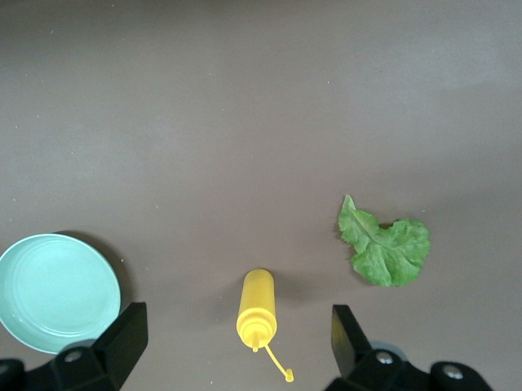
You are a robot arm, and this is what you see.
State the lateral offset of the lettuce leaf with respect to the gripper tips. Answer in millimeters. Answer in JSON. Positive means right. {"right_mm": 212}
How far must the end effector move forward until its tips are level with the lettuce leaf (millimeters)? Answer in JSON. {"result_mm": 317}
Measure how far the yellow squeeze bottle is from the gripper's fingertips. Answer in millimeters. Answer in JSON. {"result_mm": 213}
